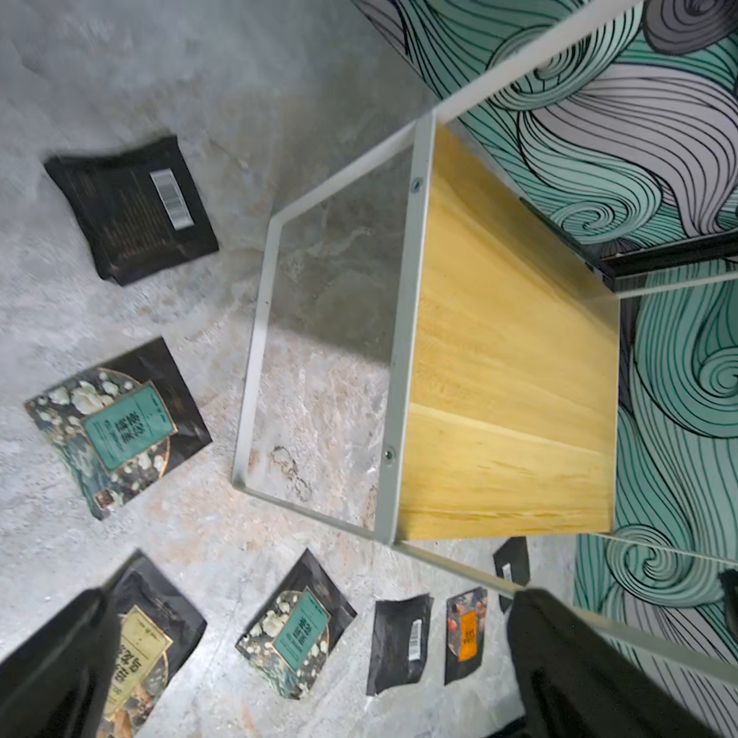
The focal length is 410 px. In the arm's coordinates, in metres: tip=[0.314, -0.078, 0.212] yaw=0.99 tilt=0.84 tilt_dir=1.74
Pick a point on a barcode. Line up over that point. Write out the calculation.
Barcode: pixel (163, 178)
Spot straight below the gripper: (103, 482)
Offset right in the image ≈ 0.031 m
Offset up in the image ≈ 0.190 m
Image right, in the arm's axes = (cos(yaw), sin(yaw)) = (cos(0.99), sin(0.99)) = (0.549, 0.836)
Image up, in the arm's axes = (-sin(yaw), cos(yaw)) = (-0.836, 0.549)
Move = offset right × image right + offset up × image up = 0.031 × (0.549, 0.836) + 0.190 × (-0.836, 0.549) = (-0.142, 0.130) m
Target = tip + move = (0.314, -0.078) + (-0.142, 0.130) = (0.172, 0.052) m
Distance to move = √((-0.142)² + 0.130²) = 0.193 m
Lined up to begin with (within 0.02 m)? 0.193 ≥ 0.02, so no
